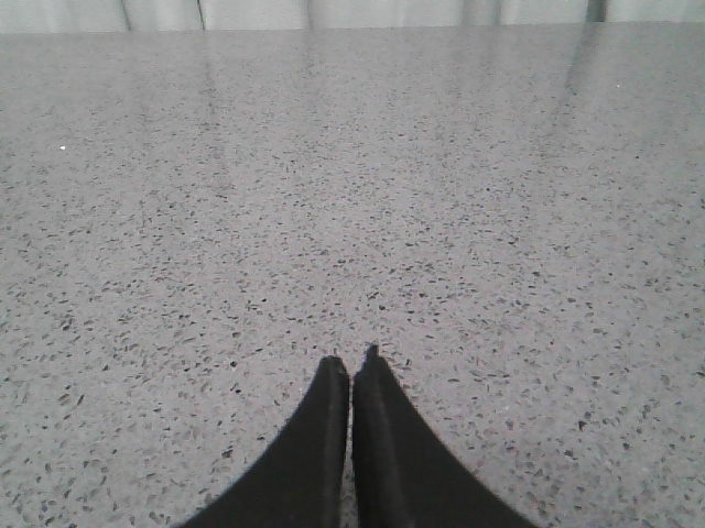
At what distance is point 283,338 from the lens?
189 mm

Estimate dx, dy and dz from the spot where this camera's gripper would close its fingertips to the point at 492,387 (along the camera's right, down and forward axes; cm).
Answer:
(4.4, 1.3, 5.5)

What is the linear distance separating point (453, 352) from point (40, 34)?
539 millimetres

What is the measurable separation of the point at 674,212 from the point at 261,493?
0.258 metres

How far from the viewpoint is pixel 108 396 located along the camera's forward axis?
16.9 cm

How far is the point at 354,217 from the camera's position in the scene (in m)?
0.255

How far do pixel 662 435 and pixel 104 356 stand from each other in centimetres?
17.4

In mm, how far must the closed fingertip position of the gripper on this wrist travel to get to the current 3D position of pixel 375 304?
88

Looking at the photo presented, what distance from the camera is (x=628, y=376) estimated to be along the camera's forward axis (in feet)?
0.574

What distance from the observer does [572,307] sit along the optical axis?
20.2 centimetres

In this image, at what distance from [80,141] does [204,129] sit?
7.2 centimetres

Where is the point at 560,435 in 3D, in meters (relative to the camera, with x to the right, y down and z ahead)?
(0.059, 0.055, 0.157)

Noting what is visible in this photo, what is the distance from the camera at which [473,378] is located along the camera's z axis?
17.4 cm

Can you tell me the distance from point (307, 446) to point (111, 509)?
0.091m

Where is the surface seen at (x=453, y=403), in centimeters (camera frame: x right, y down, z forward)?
(3.1, 4.9, 16.7)

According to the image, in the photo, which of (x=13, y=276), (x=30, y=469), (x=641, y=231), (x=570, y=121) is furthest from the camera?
(x=570, y=121)

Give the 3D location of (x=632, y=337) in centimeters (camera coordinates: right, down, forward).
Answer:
(9.7, 3.3, 18.9)

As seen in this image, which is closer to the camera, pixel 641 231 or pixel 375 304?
pixel 375 304

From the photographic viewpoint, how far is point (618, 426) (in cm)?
16.0

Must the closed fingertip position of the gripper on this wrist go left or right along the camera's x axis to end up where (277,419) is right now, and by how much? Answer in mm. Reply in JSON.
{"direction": "left", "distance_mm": 22}

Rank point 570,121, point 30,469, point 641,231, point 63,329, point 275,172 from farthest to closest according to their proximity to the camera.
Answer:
point 570,121
point 275,172
point 641,231
point 63,329
point 30,469

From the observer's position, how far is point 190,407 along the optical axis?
0.166 metres

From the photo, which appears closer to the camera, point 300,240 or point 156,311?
point 156,311

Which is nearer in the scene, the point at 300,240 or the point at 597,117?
the point at 300,240

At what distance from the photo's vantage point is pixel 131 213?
0.258 m

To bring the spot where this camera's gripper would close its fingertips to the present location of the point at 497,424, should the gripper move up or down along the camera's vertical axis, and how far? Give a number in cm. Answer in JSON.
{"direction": "down", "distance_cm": 2.0}
